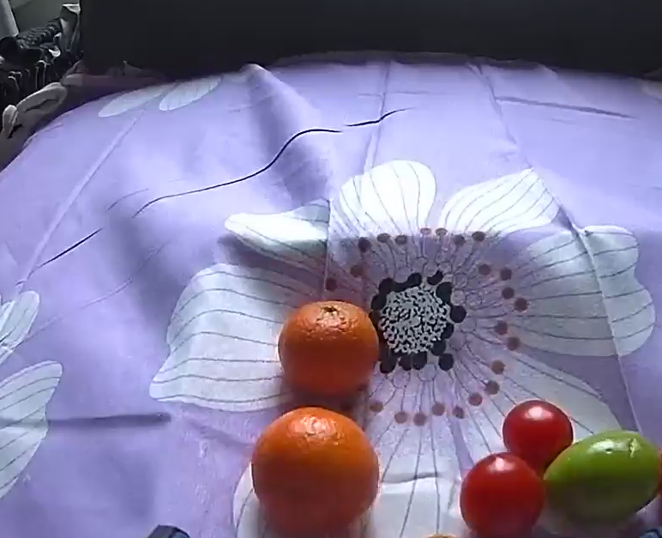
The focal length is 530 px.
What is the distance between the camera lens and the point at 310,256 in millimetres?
258

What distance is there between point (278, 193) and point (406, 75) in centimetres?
21.5

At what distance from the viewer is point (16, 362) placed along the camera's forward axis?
0.260 m

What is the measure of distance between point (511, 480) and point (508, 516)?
13mm

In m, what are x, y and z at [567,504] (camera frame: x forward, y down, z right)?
(0.161, 0.083, 0.084)

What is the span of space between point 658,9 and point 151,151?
54.4 cm

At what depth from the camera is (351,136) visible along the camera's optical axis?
37.5cm

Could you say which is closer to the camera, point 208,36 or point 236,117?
point 236,117

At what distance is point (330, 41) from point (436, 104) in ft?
0.640

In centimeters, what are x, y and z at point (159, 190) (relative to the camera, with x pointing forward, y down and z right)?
(35.6, -5.9, -12.1)

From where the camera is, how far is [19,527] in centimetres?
18.3

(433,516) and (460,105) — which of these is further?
(460,105)

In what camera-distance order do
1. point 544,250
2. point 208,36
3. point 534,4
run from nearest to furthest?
1. point 544,250
2. point 534,4
3. point 208,36

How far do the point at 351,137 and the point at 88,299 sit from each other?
206mm

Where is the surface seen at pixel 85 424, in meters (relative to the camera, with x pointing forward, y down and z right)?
(0.210, 0.062, -0.113)

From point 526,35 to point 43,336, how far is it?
1.712 feet

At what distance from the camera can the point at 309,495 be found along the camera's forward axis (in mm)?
168

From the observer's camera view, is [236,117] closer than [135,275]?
No

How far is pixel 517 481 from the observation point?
0.522ft

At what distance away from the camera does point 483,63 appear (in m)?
0.490

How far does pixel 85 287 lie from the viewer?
0.976 ft

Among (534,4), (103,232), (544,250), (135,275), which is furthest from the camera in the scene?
(534,4)

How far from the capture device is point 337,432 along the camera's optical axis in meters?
0.171
